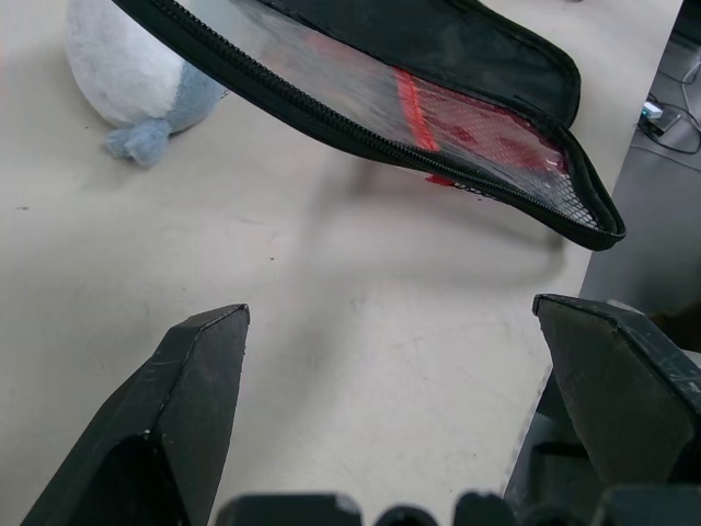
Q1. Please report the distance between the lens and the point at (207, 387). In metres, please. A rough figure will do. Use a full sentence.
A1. From the viewpoint of this photo, the point at (207, 387) is 0.08m away.

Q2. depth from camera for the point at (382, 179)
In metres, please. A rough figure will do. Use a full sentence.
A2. The point at (382, 179) lies at roughly 0.23m from the camera.

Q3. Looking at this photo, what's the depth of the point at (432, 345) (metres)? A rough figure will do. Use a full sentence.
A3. The image puts the point at (432, 345) at a depth of 0.19m.

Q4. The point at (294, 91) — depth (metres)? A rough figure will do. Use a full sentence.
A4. The point at (294, 91) sits 0.11m from the camera.

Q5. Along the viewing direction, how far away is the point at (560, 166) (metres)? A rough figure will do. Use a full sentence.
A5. The camera sees the point at (560, 166) at a depth of 0.25m.

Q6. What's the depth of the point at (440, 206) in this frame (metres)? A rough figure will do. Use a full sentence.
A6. In camera coordinates, the point at (440, 206) has a depth of 0.23m.

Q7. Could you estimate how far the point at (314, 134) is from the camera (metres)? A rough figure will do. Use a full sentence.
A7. The image puts the point at (314, 134) at a depth of 0.12m.

